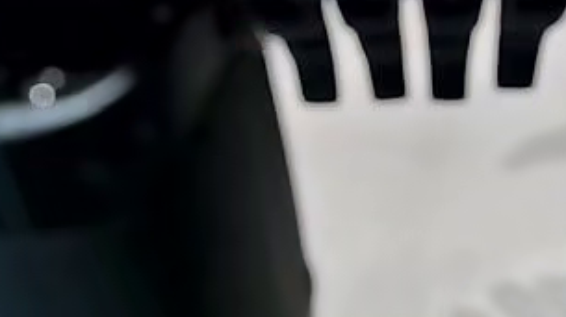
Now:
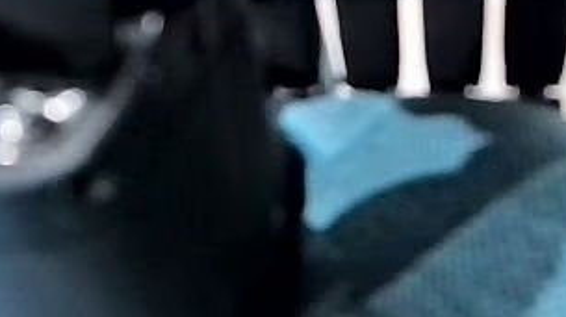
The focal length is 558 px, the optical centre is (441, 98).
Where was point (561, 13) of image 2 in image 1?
on the gripper
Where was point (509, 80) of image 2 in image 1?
on the gripper
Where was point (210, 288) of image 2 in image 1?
on the gripper
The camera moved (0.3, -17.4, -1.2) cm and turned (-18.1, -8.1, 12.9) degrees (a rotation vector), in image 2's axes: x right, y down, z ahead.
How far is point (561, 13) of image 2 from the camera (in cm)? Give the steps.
Match in image 1: it moves with the camera, so can't triangulate
Depth ~ 11.0 cm
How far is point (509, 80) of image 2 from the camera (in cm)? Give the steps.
Match in image 1: it moves with the camera, so can't triangulate
Depth ~ 12.6 cm
